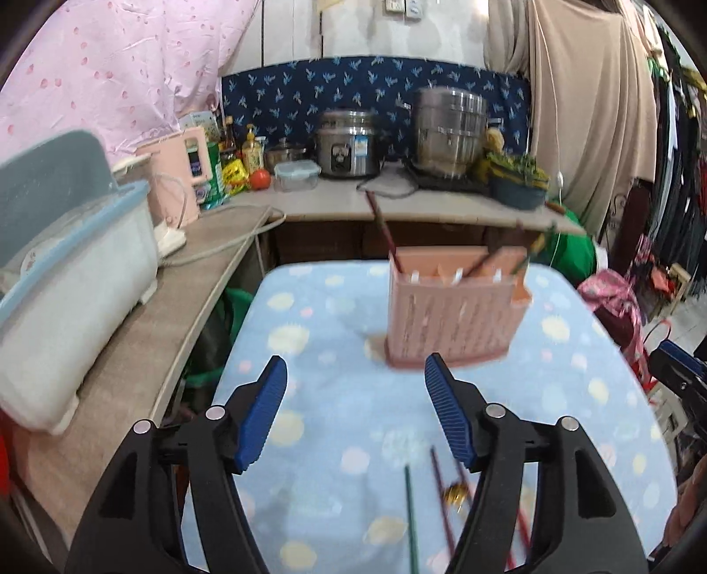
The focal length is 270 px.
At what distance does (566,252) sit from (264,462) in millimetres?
1183

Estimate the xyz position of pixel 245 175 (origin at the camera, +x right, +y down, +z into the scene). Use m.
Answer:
(-0.404, -0.409, 0.892)

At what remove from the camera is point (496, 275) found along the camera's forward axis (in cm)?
33.2

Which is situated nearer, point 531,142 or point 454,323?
point 454,323

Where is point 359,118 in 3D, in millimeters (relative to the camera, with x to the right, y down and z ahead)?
(16, -587, 821)

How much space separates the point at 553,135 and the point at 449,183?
2.214 ft

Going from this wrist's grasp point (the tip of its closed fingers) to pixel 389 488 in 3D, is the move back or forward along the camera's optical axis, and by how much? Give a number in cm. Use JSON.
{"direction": "forward", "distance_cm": 9.0}

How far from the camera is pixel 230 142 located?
926 mm

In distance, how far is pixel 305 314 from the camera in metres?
0.439

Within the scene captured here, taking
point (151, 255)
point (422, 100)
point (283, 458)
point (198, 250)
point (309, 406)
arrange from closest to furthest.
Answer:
point (283, 458) → point (309, 406) → point (151, 255) → point (198, 250) → point (422, 100)

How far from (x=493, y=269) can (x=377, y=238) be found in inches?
21.34

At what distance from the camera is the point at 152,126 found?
1.808ft

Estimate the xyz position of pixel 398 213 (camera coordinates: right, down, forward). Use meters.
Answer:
(0.118, -0.194, 0.700)

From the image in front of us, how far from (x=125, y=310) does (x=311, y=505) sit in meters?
0.357

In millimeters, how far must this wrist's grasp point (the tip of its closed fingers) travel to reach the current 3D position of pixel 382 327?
286

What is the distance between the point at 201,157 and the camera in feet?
1.834

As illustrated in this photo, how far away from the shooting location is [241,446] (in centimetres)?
6.2

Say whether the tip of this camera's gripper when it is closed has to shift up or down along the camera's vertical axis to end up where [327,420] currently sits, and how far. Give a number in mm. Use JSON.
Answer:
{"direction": "down", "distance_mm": 121}

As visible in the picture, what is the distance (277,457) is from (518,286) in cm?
36.6

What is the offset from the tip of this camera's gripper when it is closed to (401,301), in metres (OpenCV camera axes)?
(0.049, -0.019, 0.152)

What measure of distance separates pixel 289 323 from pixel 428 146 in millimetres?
749

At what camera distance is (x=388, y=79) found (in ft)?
2.996

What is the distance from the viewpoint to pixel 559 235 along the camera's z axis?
0.861 metres

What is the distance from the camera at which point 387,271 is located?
0.539 meters

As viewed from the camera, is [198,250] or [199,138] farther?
[199,138]

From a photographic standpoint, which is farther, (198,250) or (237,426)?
(198,250)

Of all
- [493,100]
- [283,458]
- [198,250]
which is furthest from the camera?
[493,100]
